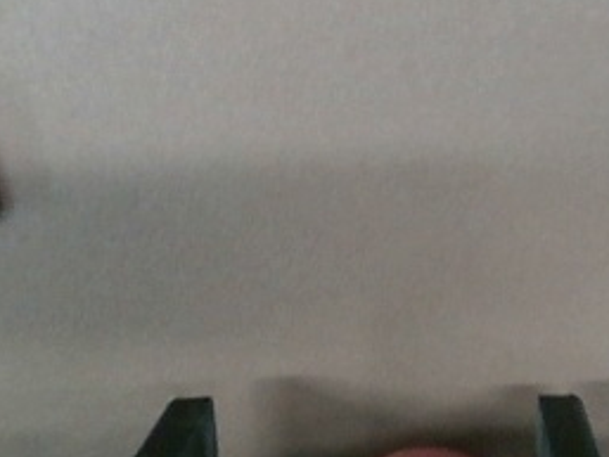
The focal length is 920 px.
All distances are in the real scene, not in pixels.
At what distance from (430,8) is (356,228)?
0.041 m

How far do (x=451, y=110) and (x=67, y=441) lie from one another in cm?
9.8

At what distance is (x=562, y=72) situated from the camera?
0.490 feet

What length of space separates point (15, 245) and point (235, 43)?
5.8cm

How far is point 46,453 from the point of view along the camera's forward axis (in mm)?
191

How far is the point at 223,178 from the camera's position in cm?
16.9

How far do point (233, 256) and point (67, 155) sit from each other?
1.42 inches

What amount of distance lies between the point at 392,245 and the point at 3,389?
0.081 m

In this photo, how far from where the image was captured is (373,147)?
0.528 ft

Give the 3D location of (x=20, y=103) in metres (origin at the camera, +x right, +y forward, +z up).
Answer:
(-0.052, 0.176, 0.024)

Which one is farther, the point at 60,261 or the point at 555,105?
the point at 60,261

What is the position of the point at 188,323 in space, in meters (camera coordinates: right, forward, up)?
(-0.021, 0.177, -0.017)

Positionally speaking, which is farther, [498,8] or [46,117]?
[46,117]

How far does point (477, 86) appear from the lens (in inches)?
6.05

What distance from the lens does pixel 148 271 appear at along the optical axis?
0.177 m

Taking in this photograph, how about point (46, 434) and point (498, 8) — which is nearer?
point (498, 8)

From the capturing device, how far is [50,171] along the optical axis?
0.583 feet

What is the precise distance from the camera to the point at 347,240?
0.543ft

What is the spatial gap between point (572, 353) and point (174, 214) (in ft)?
0.248

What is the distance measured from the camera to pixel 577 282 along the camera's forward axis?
0.157 metres

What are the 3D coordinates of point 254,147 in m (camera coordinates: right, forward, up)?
(-0.009, 0.166, 0.015)
